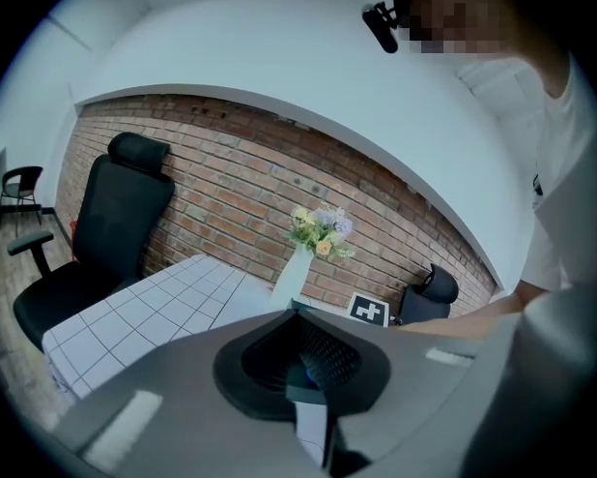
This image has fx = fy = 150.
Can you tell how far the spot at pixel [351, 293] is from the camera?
65.6 cm
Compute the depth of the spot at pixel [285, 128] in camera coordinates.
53.3 cm
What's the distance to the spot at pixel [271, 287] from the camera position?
58.8 cm
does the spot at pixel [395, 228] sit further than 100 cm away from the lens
No
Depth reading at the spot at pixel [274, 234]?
59.0 cm
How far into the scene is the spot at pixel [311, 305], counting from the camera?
58.2 cm
